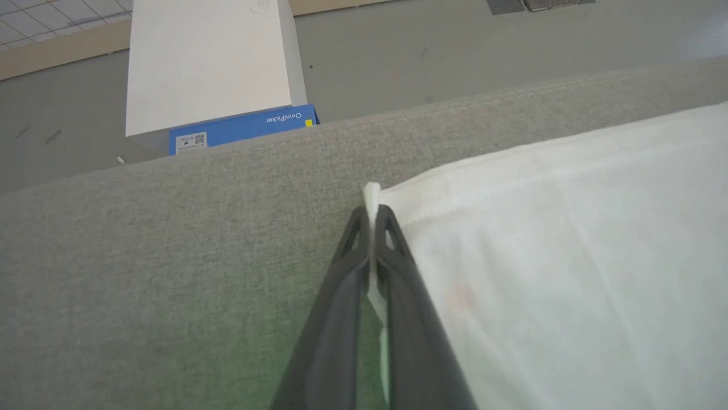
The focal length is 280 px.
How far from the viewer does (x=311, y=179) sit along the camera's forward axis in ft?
0.39

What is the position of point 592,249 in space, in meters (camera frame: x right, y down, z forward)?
(0.089, 0.021, 0.105)

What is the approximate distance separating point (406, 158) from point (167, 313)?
4.41 inches

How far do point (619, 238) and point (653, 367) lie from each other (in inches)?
1.82

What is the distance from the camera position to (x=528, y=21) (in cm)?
59.2

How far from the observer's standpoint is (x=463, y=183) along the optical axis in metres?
0.11

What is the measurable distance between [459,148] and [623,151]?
2.81 inches

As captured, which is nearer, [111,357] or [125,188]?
[111,357]

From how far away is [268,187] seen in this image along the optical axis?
0.389 ft

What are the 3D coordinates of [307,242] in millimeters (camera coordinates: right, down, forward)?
(-21, 19, 109)

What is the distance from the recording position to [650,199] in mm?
110

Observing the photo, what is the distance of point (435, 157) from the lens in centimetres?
12.3

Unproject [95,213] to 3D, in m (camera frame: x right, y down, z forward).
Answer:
(-0.116, 0.009, 0.118)

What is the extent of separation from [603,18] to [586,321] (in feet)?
2.55

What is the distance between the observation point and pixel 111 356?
98 mm

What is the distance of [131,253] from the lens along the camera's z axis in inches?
4.36

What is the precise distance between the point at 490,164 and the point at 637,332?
8.1 centimetres

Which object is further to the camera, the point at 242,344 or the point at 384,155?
the point at 384,155

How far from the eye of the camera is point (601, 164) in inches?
4.58

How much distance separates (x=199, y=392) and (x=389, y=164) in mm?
110
